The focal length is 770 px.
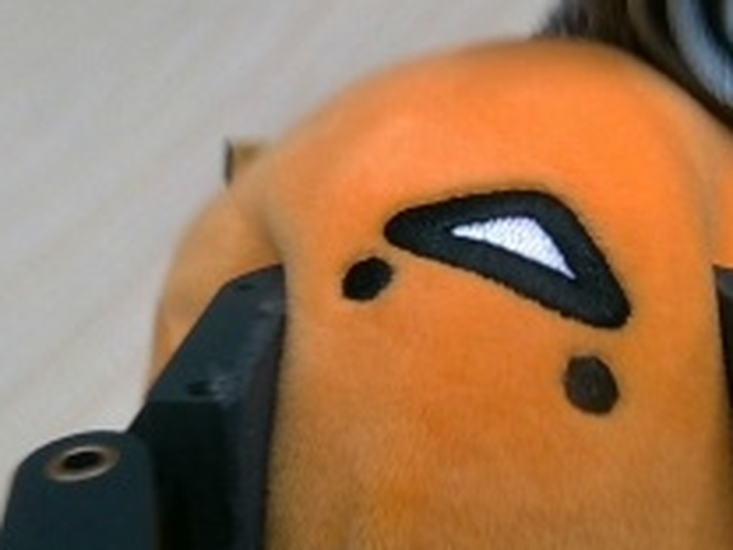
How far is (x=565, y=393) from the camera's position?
0.268 feet

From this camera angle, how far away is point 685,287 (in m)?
0.086

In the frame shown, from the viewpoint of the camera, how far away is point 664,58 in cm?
11.9

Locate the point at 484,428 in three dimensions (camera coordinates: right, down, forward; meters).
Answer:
(0.013, 0.016, 0.080)

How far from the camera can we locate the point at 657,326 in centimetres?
8.4

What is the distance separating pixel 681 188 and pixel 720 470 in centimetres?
3.4

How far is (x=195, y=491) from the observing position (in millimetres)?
72

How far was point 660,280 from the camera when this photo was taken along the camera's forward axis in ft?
0.282

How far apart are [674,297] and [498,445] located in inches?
1.07

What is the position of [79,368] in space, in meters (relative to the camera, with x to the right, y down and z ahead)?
(-0.076, 0.025, 0.211)

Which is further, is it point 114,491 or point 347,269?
point 347,269

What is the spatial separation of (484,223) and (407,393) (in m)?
0.022

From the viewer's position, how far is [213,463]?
71 millimetres

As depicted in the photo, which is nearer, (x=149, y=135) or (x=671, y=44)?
(x=671, y=44)

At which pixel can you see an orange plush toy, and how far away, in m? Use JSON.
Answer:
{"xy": [473, 516], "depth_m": 0.077}

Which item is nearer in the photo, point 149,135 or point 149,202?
point 149,202

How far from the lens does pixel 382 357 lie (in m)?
0.084

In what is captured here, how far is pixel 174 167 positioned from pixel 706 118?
7.87 inches
